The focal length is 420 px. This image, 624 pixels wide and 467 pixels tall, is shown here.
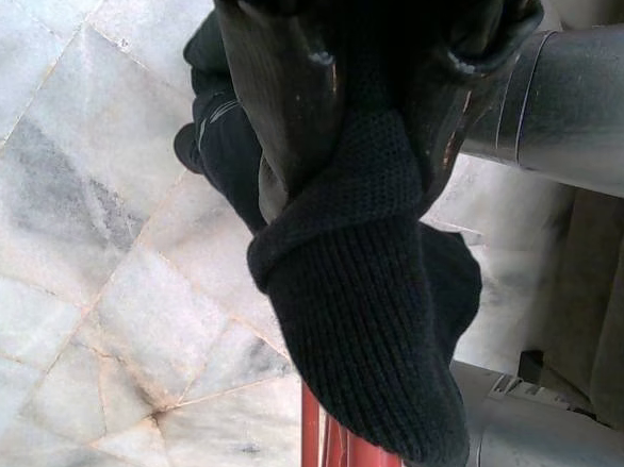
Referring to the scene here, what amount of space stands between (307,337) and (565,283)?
3.164 feet

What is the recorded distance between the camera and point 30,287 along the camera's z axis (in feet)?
2.334

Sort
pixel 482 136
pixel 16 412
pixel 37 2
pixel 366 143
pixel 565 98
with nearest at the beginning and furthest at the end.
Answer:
pixel 366 143
pixel 565 98
pixel 482 136
pixel 37 2
pixel 16 412

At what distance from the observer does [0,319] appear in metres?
0.714

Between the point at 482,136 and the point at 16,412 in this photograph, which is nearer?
the point at 482,136

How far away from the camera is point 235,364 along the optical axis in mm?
831

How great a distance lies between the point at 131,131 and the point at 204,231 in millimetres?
200

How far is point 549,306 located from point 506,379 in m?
0.718

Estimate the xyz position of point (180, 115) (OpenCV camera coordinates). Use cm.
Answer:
(-21.3, -19.2, 69.6)

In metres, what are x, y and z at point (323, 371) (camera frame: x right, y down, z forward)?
(0.002, 0.020, 0.061)

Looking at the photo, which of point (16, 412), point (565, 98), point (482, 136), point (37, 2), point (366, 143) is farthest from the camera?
point (16, 412)

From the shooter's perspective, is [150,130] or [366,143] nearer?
[366,143]

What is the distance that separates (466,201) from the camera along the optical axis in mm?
845

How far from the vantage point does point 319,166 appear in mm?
65

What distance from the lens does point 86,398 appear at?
776 millimetres

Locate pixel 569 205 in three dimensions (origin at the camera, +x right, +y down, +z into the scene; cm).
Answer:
(55.4, -6.0, 90.1)

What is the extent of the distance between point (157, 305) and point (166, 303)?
0.056ft

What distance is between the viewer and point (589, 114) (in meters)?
0.226

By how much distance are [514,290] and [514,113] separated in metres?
0.761

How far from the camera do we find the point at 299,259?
0.063 metres

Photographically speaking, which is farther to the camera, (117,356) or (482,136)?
(117,356)

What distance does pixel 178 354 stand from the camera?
0.799 meters

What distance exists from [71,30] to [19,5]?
0.069 meters
